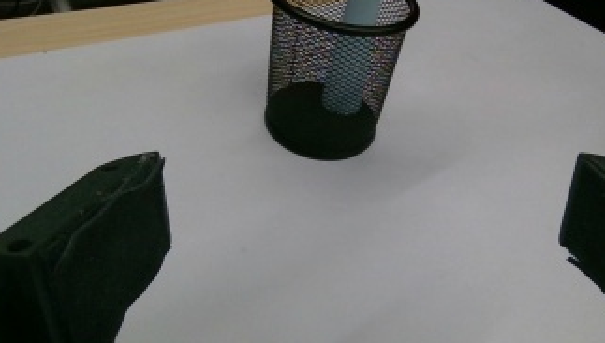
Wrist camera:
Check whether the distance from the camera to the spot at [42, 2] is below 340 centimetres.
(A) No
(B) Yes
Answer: B
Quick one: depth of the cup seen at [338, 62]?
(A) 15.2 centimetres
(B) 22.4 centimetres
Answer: B
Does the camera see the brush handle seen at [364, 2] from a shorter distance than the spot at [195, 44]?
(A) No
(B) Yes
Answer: B
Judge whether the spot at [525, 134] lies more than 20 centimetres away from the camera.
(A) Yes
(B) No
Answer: A
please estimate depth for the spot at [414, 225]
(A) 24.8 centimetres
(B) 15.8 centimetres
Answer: A
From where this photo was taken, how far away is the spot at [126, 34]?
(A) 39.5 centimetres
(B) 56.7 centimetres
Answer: A
